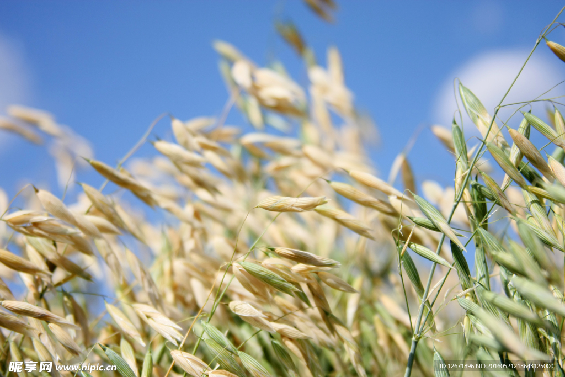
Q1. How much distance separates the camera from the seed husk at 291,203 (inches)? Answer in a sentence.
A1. The camera is 4.9 in from the seed husk at 291,203.

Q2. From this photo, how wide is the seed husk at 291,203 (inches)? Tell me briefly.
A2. Roughly 0.2 in.

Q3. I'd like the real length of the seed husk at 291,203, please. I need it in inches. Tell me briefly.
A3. 0.9 in.

